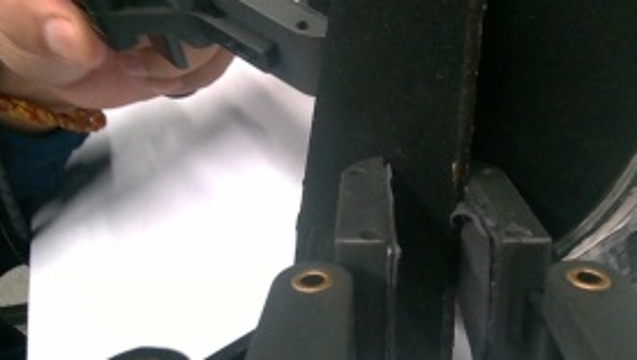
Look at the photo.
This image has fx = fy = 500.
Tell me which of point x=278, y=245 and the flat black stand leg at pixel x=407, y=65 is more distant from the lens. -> That's point x=278, y=245.
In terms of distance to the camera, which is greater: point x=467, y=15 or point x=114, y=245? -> The more distant is point x=114, y=245.
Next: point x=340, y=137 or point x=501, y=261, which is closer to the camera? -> Point x=501, y=261 is nearer.
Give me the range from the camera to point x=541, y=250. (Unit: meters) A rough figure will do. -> I'd estimate 0.07 metres.
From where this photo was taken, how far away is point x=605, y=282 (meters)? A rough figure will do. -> 0.06 metres or so.
